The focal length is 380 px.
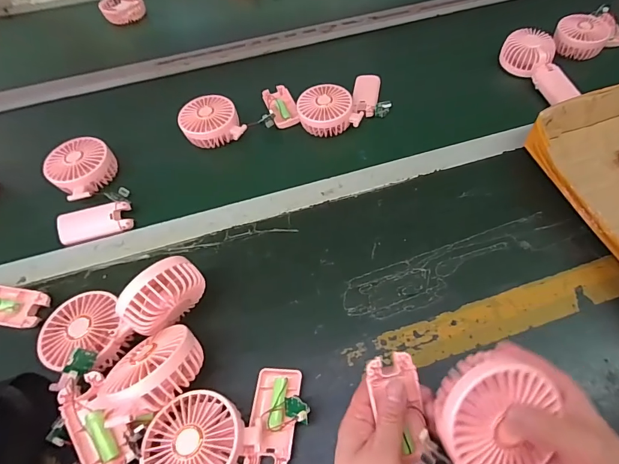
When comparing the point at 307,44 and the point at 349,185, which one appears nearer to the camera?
the point at 349,185

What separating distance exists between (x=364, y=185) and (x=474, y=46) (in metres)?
0.381

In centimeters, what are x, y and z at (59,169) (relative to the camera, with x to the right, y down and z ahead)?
(-34.9, -8.9, 58.5)

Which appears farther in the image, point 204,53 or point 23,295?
point 204,53

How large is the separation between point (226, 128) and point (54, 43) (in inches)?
28.73

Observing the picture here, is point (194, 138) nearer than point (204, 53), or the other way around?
point (194, 138)

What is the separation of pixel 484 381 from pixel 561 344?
20.3cm

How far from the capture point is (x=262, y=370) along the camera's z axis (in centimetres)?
41.4

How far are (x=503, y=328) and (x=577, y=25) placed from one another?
55.4cm

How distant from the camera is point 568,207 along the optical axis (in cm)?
45.8

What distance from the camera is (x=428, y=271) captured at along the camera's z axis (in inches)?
17.98

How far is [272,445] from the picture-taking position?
0.384m

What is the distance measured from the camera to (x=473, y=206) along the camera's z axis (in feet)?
1.628

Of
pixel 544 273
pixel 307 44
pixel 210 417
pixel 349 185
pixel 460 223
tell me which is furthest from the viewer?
pixel 307 44

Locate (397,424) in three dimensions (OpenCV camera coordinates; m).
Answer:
(0.072, 0.156, 0.298)

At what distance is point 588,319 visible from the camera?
0.386m

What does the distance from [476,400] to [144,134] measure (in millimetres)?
734

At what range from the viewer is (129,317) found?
1.356ft

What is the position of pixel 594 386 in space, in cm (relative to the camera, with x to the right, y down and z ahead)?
(29.4, 16.1, 35.3)

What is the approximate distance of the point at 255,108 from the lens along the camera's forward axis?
2.124ft

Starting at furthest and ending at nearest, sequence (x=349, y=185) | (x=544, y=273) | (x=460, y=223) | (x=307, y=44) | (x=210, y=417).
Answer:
1. (x=307, y=44)
2. (x=349, y=185)
3. (x=460, y=223)
4. (x=544, y=273)
5. (x=210, y=417)

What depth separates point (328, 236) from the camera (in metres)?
0.509

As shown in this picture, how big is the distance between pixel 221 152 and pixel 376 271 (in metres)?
0.338
